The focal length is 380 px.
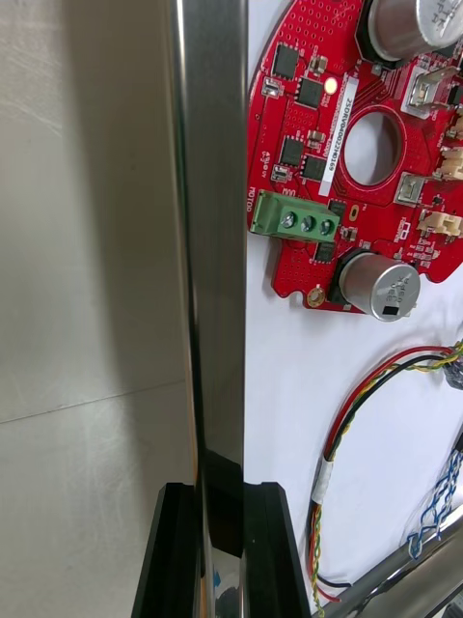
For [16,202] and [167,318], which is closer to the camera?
[16,202]

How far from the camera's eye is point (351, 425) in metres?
0.164

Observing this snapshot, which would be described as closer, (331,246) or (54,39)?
(54,39)

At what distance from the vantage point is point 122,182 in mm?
90

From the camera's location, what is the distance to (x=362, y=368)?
15.2 centimetres

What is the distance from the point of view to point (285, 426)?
5.77 inches

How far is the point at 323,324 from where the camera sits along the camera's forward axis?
134 millimetres

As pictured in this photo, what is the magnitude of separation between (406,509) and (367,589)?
0.188 ft

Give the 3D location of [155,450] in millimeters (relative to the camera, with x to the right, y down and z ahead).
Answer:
(-23, 48, 129)

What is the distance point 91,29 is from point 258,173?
0.158ft

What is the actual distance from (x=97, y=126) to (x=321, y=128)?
0.189 feet

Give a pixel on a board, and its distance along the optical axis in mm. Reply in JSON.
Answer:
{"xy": [381, 217], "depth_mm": 114}

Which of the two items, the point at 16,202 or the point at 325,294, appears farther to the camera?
the point at 325,294

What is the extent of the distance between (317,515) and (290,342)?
9.8 cm

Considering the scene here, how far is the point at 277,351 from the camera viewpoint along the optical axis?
0.130 m

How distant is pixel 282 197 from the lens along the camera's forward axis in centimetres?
9.8

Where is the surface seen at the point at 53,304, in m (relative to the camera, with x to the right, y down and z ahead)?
(-0.042, -0.001, 0.094)

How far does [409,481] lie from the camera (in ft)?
0.700
